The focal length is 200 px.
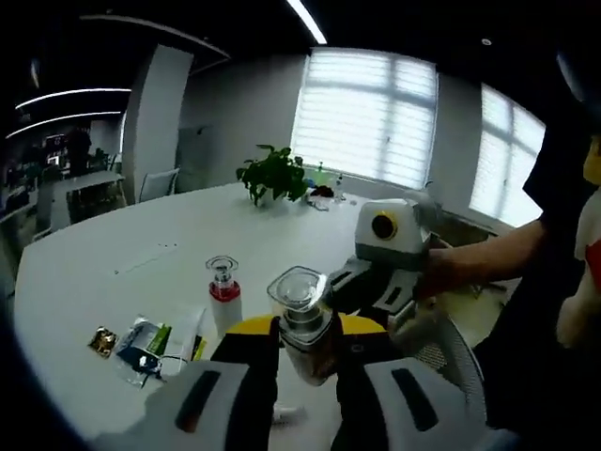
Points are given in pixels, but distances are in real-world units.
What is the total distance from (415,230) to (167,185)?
5.013 feet

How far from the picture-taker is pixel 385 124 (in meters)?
2.06

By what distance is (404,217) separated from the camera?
0.17 m

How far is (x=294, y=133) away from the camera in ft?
8.06

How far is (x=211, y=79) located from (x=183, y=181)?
2001 millimetres

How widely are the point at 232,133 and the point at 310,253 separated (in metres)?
2.74

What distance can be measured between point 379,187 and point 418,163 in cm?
59.8

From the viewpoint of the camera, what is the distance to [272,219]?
0.92 m

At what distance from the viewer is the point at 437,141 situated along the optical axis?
1.84 meters

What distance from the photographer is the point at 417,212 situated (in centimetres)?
16.9

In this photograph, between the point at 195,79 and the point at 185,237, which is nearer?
the point at 185,237

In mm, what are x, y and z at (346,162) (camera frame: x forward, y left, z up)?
(2344, -504, 779)

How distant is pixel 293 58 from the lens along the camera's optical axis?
2.13 meters

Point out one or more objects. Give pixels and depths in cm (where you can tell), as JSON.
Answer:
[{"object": "table", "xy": [103, 282]}, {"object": "red-necked bottle", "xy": [223, 293], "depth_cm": 23.9}]

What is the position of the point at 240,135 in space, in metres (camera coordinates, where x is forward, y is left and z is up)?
(2.639, 0.960, 1.327)

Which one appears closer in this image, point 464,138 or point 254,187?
point 254,187

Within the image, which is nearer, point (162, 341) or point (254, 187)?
point (162, 341)

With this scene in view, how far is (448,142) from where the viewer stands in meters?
1.79
